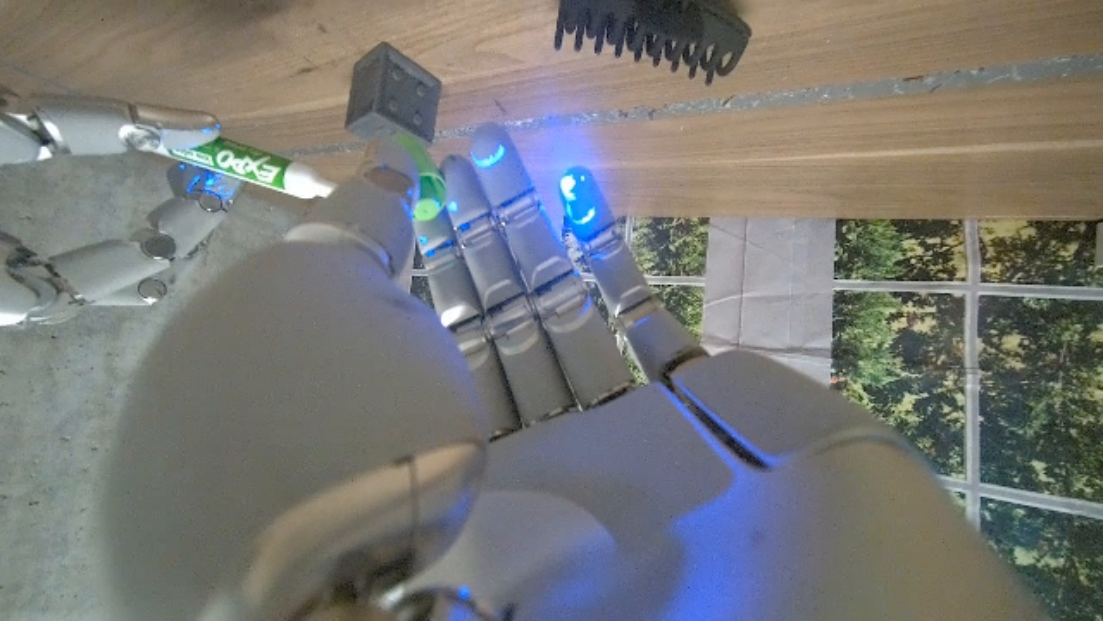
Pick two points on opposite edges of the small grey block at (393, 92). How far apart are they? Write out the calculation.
Physical span ≈ 7.1 cm
Edges: (351, 87), (440, 99)
Span in the image = √((440 - 351)² + (99 - 87)²) = 90 px
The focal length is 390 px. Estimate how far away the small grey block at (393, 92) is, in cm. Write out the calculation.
Depth = focal length × physical span / span in the image = 390 × 7.1 / 90 = 30.8 cm
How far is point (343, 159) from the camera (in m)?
0.549
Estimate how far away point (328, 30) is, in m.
0.293
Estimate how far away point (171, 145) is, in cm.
19.6
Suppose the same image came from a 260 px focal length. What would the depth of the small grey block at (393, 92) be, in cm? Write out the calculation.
Depth = focal length × physical span / span in the image = 260 × 7.1 / 90 = 20.5 cm
